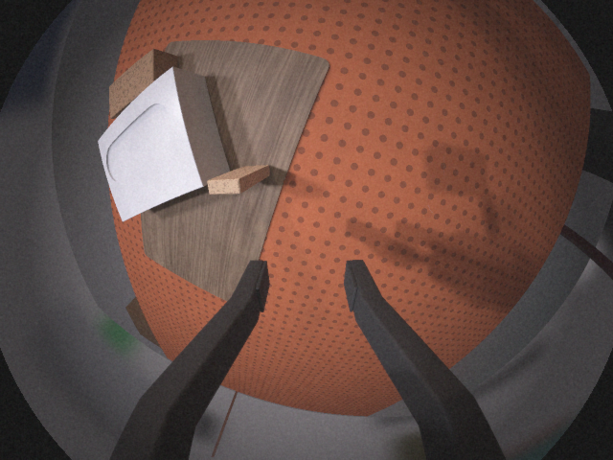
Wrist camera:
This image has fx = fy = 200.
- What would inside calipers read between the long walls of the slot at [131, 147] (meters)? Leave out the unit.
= 0.05
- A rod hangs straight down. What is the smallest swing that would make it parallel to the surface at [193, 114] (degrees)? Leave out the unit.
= 0
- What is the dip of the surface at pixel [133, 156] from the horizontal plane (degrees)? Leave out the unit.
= 0
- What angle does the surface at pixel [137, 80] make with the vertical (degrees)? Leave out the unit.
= 90
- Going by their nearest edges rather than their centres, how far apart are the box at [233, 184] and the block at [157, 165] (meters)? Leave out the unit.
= 0.02
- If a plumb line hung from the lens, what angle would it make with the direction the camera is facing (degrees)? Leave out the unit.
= 27
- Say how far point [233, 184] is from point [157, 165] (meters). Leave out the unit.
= 0.11
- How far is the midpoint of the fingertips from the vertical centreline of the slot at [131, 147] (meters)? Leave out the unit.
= 0.23
